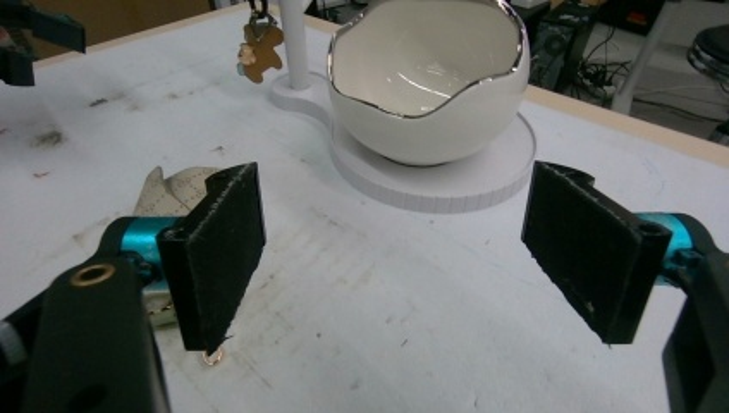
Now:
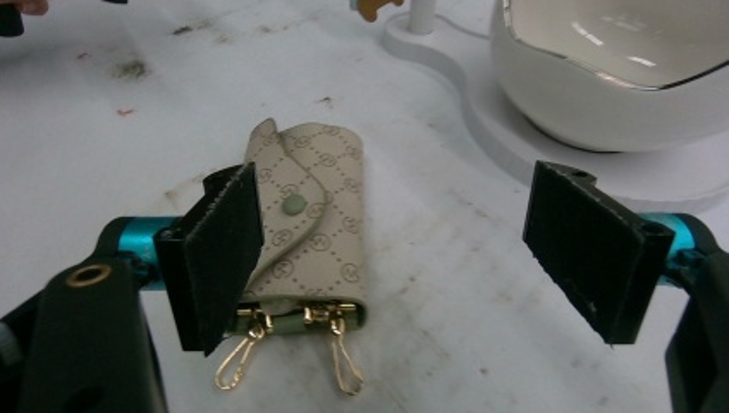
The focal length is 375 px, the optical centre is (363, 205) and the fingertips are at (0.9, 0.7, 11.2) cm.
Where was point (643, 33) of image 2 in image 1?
[446, 76]
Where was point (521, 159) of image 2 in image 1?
[365, 178]
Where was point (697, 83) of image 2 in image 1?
[451, 106]
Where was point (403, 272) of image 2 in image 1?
[265, 273]
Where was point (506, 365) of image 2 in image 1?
[336, 329]
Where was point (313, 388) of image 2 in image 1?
[185, 364]
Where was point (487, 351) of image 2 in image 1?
[323, 321]
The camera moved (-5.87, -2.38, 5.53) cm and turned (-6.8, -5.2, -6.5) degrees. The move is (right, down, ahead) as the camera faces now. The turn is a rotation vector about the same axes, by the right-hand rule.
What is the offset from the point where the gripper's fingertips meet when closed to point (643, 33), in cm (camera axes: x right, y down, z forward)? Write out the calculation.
In image 1: (446, 76)
Lens distortion: small
Corrected for the turn = (446, 76) rotated by (6.8, 5.2, 6.5) degrees = (506, 33)
Disparity in x = 506 - 643 = -137 px
Pixels from centre = 506 - 363 = 143 px
Depth = (focal length * move right - pixels from centre * move ahead) / disparity = (375 * (-5.87) - 143 * 5.53) / (-137) = (-2201.25 - 790.79) / (-137) = -2992.04 / (-137) = 21.8 cm
Right of the camera ≈ 16.5 cm
Down from the camera ≈ -10.1 cm
From the fingertips = (right, down, depth) - fingertips = (16.5, -10.1, 21.8) - (0.9, 0.7, 11.2) = (15.6, -10.8, 10.6) cm
Would closing now pinch that exact spot? no
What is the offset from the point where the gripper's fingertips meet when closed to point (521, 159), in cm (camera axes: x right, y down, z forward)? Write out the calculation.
In image 1: (365, 178)
Lens distortion: small
Corrected for the turn = (365, 178) rotated by (6.8, 5.2, 6.5) degrees = (405, 135)
Disparity in x = 405 - 521 = -116 px
Pixels from centre = 405 - 363 = 42 px
Depth = (focal length * move right - pixels from centre * move ahead) / disparity = (375 * (-5.87) - 42 * 5.53) / (-116) = (-2201.25 - 232.26) / (-116) = -2433.51 / (-116) = 21.0 cm
Right of the camera = (x - centre x) * depth / focal length = (521 - 363) * 21.0 / 375 = 8.8 cm
Down from the camera = (y - centre y) * depth / focal length = (159 - 205) * 21.0 / 375 = -2.6 cm
From the fingertips = (right, down, depth) - fingertips = (8.8, -2.6, 21.0) - (0.9, 0.7, 11.2) = (7.9, -3.3, 9.8) cm
Would closing now pinch that exact spot? no
